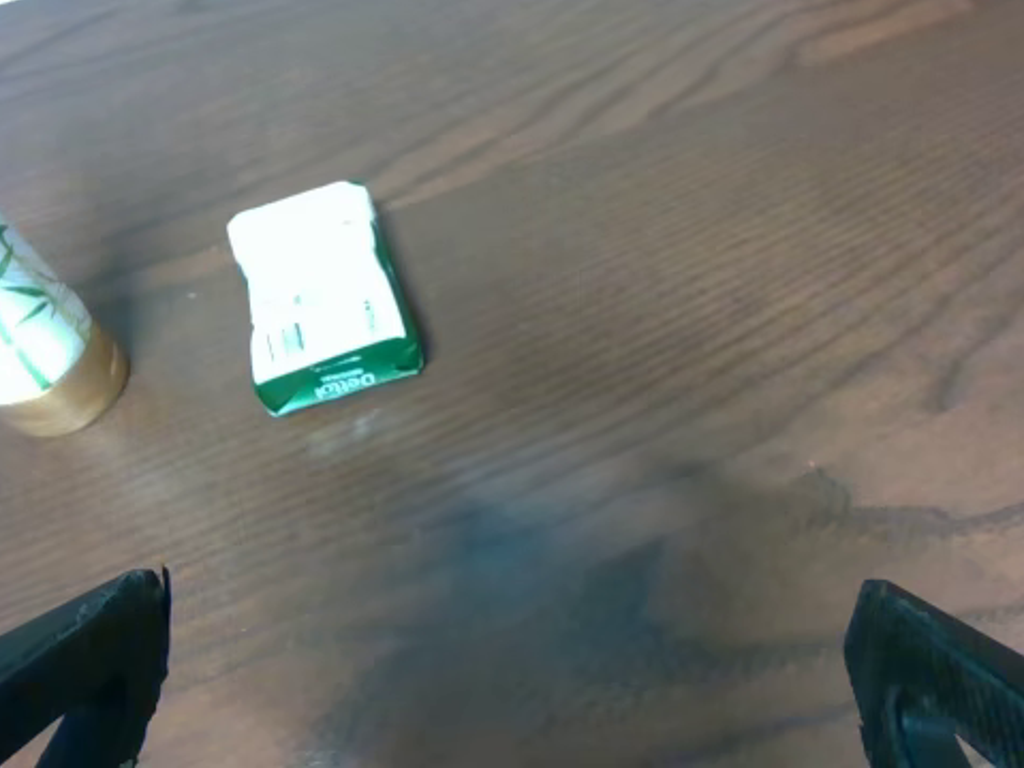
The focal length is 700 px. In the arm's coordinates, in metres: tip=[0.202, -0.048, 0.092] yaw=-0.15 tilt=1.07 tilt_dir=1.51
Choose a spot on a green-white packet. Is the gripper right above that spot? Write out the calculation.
Green-white packet: at (332, 341)
Going straight down, the gripper lands at: (563, 754)
Offset right in the picture ≈ -0.071 m
Offset up in the picture ≈ 0.120 m
Picture right, in the arm's axes = (cos(yaw), sin(yaw)) = (cos(-0.15), sin(-0.15)) = (0.989, -0.149)
Picture up, in the arm's axes = (-sin(yaw), cos(yaw)) = (0.149, 0.989)
Move = offset right × picture right + offset up × picture up = -0.071 × (0.989, -0.149) + 0.120 × (0.149, 0.989) = (-0.052, 0.129) m
Target = tip + move = (0.202, -0.048) + (-0.052, 0.129) = (0.150, 0.081) m
Distance to move = √((-0.052)² + 0.129²) = 0.139 m
Lined up (within 0.02 m)? 0.139 ≥ 0.02, so no
